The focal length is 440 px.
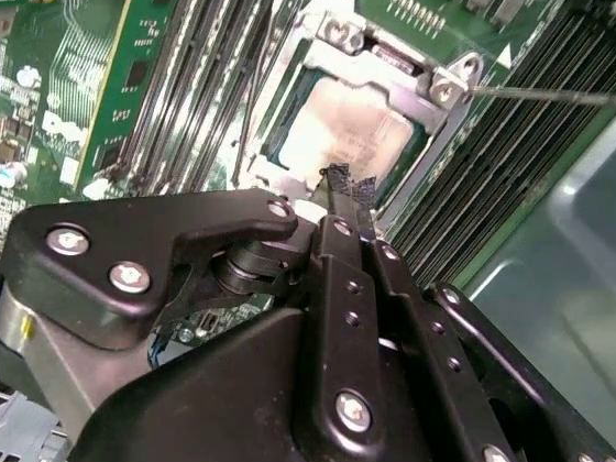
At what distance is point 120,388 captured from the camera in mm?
60

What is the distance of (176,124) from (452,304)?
0.12 metres

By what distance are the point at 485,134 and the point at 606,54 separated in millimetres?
49

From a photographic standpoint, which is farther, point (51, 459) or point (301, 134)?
point (51, 459)

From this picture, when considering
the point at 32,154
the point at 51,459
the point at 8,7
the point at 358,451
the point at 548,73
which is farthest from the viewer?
the point at 51,459

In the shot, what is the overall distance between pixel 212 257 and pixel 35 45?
0.12 metres

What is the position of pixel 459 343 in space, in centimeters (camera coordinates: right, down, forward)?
(3.2, 2.4, 9.4)

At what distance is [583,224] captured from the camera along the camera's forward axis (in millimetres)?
171

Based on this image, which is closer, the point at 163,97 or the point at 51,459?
the point at 163,97

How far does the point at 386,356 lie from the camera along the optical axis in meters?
0.09

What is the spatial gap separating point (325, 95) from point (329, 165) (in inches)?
1.10

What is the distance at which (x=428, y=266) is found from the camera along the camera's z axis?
0.21 meters

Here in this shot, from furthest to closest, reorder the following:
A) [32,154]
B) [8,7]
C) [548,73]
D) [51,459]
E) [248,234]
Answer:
[51,459]
[32,154]
[548,73]
[8,7]
[248,234]

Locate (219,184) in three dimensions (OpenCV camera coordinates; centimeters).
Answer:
(-3.8, -2.0, 18.9)

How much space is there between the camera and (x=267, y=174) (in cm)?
18.1

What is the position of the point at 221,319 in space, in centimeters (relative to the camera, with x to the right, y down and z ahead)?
(-4.5, 4.6, 22.6)

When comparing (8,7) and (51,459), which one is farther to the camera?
(51,459)

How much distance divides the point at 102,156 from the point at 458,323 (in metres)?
0.13

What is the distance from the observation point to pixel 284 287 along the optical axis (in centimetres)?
11.4

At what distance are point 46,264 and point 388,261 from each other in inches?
3.29

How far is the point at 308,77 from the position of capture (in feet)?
0.53

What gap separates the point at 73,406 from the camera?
6.3 centimetres

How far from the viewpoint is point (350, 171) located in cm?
17.8
